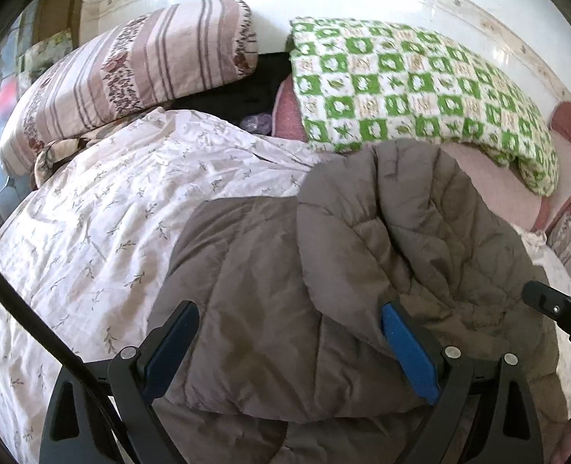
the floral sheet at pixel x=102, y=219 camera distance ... 10in
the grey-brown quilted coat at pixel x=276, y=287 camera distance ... 6in
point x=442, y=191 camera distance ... 7in
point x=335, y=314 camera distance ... 4in
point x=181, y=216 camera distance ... 11in
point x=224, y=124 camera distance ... 15in
